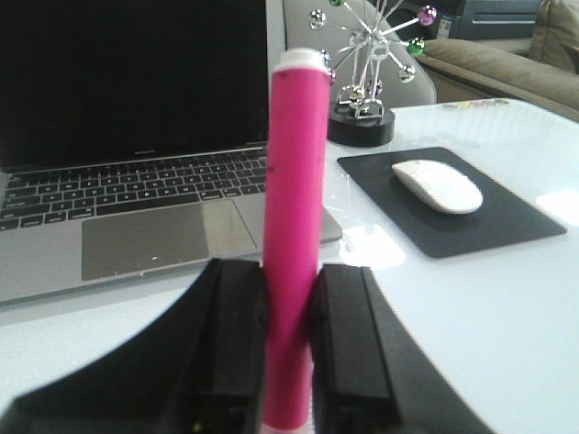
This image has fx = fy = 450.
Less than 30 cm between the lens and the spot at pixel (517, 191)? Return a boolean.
False

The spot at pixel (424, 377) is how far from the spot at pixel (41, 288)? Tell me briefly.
I get 33.1 cm.

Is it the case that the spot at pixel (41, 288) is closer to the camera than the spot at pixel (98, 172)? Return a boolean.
True

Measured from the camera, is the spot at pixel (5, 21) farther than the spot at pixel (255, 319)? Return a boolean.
True

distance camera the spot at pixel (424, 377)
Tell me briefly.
Estimated at 7.7 cm.

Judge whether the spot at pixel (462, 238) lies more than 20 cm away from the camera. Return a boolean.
True

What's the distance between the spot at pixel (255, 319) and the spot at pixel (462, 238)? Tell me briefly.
I get 37.7 cm.

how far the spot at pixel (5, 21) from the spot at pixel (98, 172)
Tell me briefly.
Approximately 16.4 cm.

